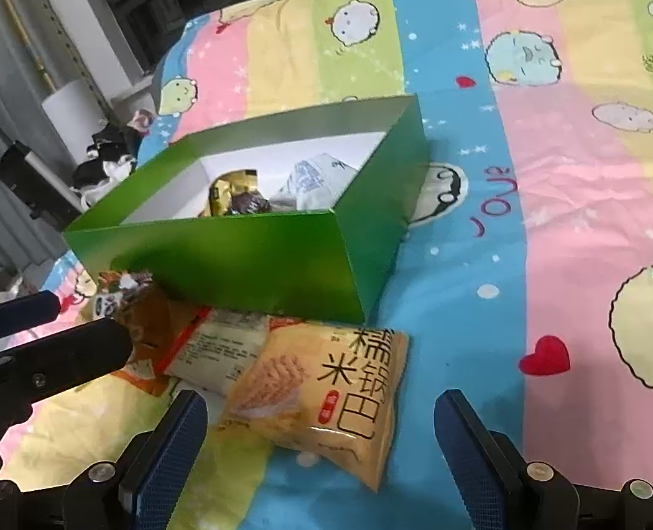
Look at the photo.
What is the Euclidean distance between pixel (438, 312) and pixel (556, 424) in inches? No need to be exact. Return JSON.
Answer: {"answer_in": 4}
Which one is more distant from the lens: pixel (86, 263) or pixel (195, 528)? Return JSON.
Answer: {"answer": "pixel (86, 263)"}
please estimate depth for pixel (382, 173)
Use inches. No need to be exact. Return JSON.
Answer: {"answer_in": 9}
Which is at less depth: pixel (546, 111) or pixel (137, 392)? Return JSON.
Answer: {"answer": "pixel (137, 392)"}
Find the depth of pixel (438, 312). Use inches. No need to be exact. Return JSON.
Answer: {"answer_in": 8}
